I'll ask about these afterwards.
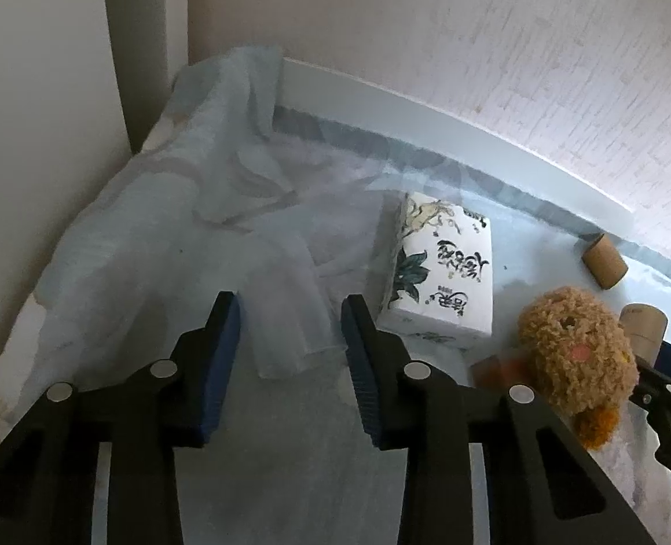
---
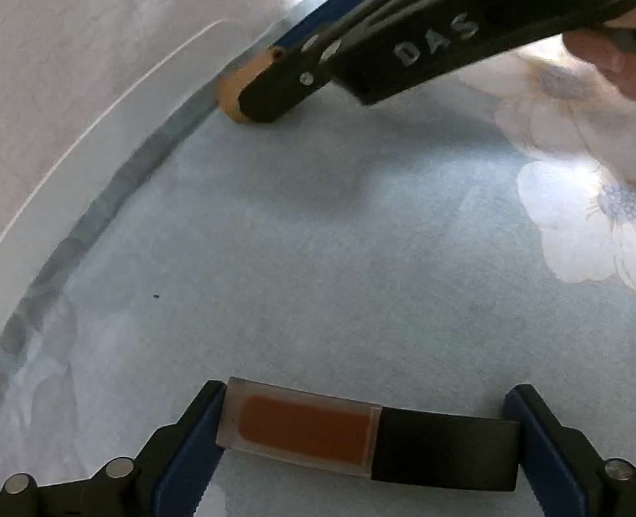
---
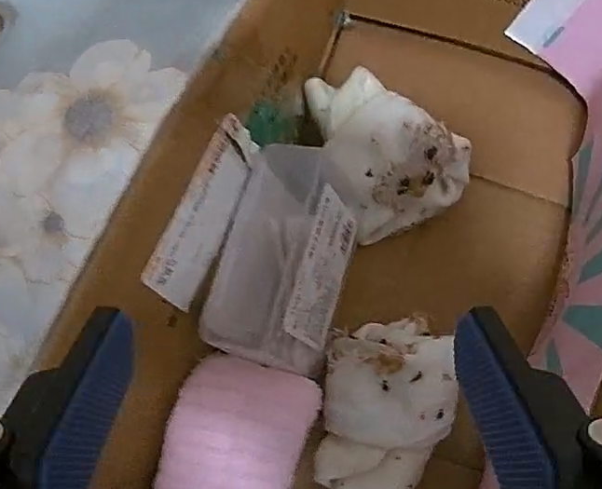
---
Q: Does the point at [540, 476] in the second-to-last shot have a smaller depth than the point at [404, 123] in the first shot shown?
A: yep
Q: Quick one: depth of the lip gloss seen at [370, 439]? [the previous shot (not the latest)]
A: about 94 mm
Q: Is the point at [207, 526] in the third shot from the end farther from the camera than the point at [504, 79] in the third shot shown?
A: nope
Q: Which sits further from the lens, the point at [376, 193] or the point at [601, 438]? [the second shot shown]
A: the point at [376, 193]
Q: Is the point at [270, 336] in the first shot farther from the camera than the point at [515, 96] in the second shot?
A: nope
